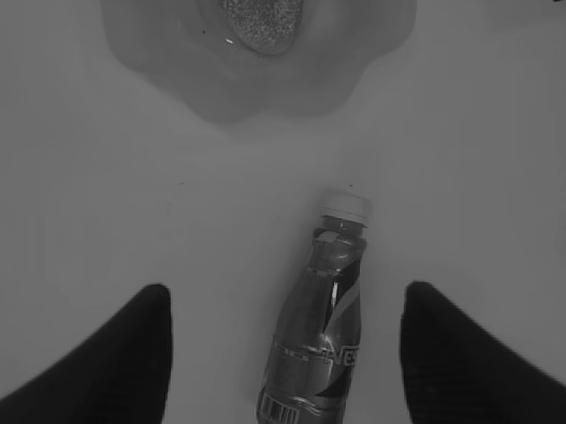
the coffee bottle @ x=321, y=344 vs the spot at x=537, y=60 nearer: coffee bottle @ x=321, y=344
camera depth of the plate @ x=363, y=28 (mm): 361
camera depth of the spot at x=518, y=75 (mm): 392
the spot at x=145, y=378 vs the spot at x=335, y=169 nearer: spot at x=145, y=378
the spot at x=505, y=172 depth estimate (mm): 394
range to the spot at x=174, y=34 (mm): 381
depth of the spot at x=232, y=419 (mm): 398
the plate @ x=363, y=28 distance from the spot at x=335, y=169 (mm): 102
